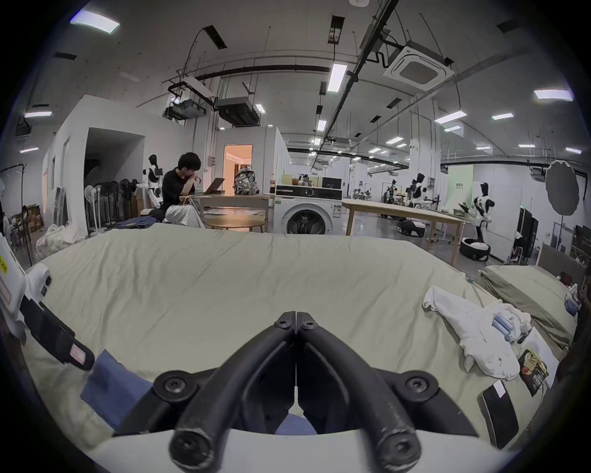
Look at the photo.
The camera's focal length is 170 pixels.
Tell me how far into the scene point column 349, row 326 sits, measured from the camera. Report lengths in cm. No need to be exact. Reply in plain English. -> The camera is separated from point column 349, row 326 by 33 cm.
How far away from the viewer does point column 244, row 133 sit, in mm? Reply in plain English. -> The camera sees point column 244, row 133 at a depth of 5710 mm.
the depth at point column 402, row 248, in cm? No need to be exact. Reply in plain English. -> Point column 402, row 248 is at a depth of 84 cm.
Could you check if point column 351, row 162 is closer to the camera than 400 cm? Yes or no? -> no
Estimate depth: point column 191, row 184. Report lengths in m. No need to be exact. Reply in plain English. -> Point column 191, row 184 appears at a camera distance of 1.55 m.
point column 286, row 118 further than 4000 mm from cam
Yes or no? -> yes
